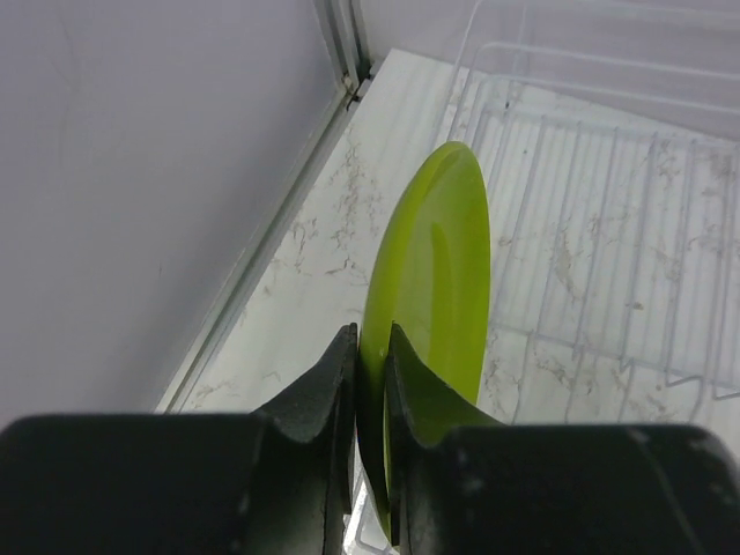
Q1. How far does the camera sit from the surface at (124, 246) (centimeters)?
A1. 31.5 cm.

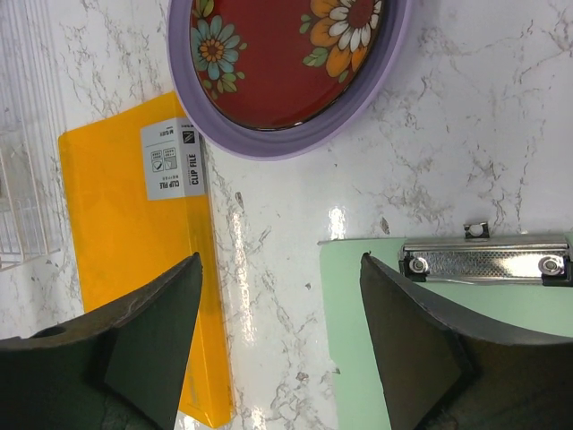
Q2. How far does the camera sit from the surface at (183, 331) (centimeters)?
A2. 12.1 cm.

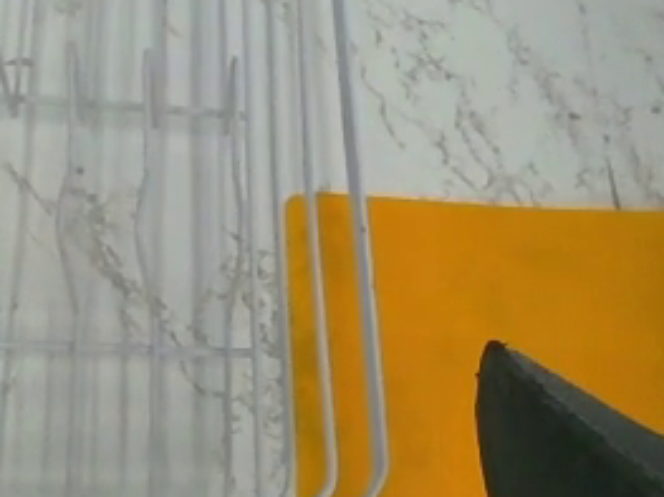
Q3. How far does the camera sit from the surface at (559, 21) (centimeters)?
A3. 55.1 cm.

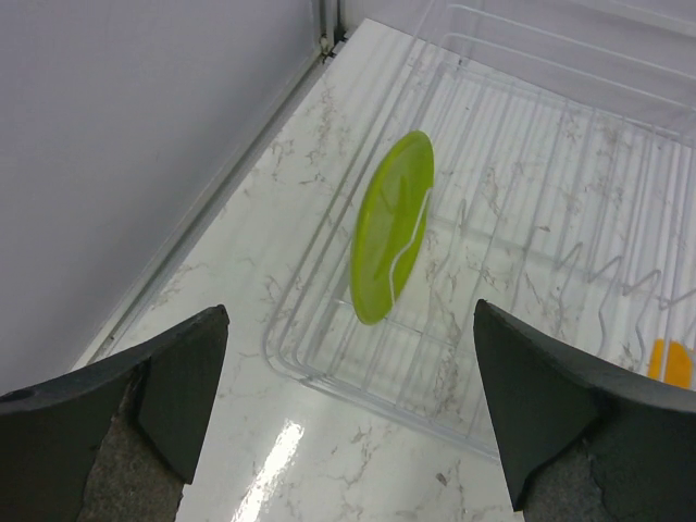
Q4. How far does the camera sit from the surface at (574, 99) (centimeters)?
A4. 47.4 cm.

